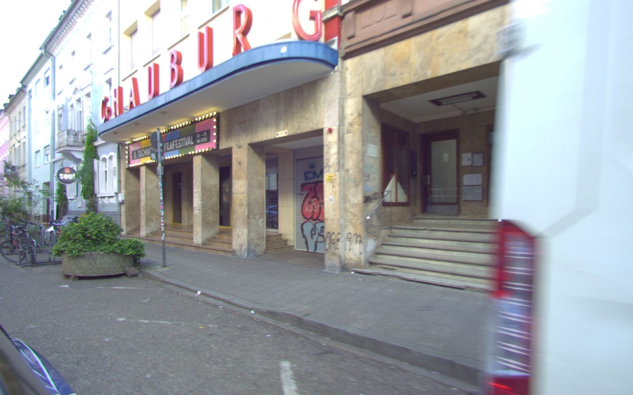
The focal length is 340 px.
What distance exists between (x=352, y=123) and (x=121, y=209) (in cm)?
1238

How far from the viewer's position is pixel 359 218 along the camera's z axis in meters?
6.61

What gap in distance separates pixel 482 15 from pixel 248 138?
26.4ft

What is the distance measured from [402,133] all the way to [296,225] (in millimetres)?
3909

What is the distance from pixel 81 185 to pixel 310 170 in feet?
52.0

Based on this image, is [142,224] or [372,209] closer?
[372,209]

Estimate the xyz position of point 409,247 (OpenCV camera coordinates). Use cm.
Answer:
(185, 96, 674)

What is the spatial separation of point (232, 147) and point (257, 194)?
145 centimetres

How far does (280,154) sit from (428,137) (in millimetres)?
4343

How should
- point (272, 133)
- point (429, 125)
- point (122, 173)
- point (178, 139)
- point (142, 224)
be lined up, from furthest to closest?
point (122, 173)
point (142, 224)
point (178, 139)
point (429, 125)
point (272, 133)

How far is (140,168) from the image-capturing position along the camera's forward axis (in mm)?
13333

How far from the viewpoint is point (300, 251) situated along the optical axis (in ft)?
32.2

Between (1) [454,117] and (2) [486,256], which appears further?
(1) [454,117]

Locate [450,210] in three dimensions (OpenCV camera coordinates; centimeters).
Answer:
(346, 34, 884)

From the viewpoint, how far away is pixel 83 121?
61.1 feet

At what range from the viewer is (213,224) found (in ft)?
34.7

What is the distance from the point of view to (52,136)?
2341 centimetres

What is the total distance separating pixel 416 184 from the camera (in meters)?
9.03

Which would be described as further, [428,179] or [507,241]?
[428,179]

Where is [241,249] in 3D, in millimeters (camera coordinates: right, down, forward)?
(-1979, 1326, 8884)

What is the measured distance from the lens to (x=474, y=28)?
1172mm

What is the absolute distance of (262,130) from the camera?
330 inches

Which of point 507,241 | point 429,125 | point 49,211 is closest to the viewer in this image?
point 507,241
